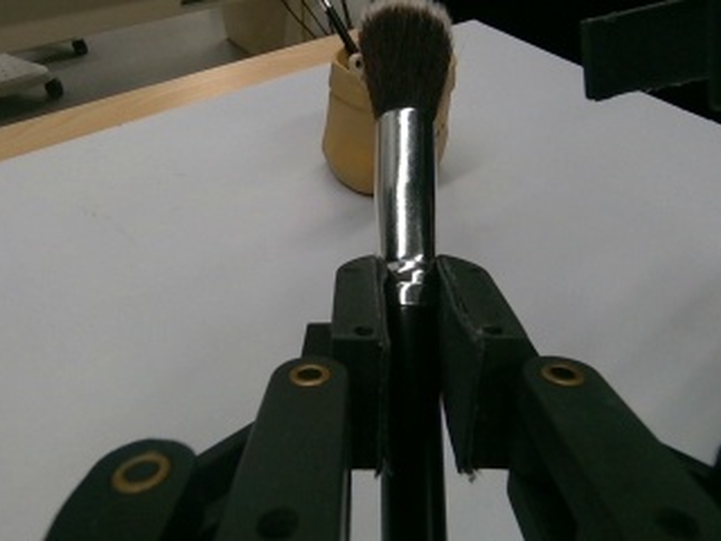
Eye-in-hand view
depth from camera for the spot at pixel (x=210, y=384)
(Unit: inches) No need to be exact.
9 inches
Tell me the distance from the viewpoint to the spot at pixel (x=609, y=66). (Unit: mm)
149 millimetres
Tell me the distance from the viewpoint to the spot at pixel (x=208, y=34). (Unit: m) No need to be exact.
1.99 metres
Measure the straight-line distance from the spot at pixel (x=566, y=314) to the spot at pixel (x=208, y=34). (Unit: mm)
2124 millimetres
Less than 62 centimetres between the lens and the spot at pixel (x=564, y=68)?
yes
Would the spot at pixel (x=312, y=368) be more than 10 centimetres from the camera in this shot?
no
